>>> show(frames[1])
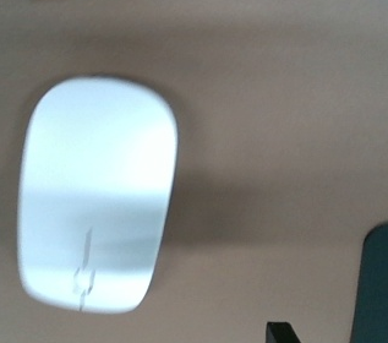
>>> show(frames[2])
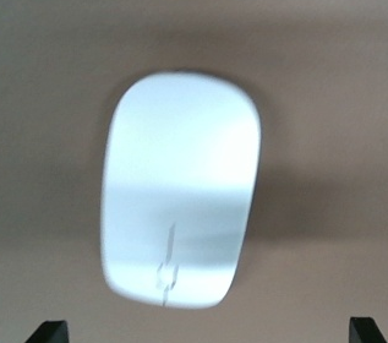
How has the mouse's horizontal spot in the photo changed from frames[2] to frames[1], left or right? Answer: Left.
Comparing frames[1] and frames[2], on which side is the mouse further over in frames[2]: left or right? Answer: Right.
